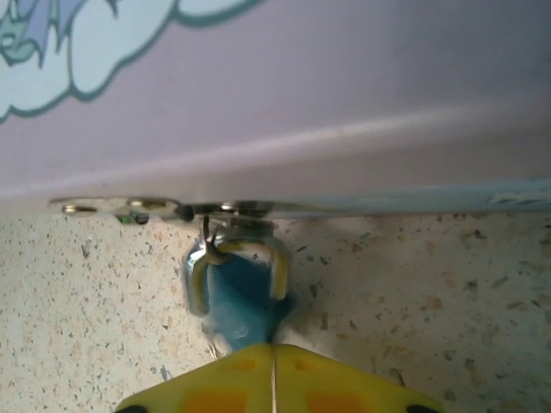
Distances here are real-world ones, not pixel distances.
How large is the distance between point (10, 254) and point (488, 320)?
248 millimetres

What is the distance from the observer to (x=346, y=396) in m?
0.071

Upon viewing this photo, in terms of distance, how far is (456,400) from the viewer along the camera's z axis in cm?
8.3

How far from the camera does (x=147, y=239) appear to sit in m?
0.151

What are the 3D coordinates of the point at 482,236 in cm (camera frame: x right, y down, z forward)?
(4.3, 0.6, 8.4)

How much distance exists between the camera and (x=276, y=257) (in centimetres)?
9.5

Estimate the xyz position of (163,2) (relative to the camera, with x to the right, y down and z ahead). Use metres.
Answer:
(-0.009, -0.017, 0.032)

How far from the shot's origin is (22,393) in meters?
0.201

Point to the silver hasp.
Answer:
(160,207)

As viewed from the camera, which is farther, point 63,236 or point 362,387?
point 63,236

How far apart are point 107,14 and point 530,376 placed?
91 mm

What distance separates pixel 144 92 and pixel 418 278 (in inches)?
3.01

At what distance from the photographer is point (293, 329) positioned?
0.108 m

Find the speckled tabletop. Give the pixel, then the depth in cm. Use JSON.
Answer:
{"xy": [470, 302], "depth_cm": 8.4}

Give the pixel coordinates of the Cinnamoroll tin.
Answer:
[348, 69]

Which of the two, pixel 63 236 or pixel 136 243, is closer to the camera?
pixel 136 243

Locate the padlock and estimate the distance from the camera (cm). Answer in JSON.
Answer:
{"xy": [238, 297], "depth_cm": 9.8}

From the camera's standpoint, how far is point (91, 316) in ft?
0.553

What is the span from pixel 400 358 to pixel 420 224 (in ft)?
0.102

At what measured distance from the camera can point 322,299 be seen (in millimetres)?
104

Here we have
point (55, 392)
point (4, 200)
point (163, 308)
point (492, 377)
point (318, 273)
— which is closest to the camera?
point (4, 200)
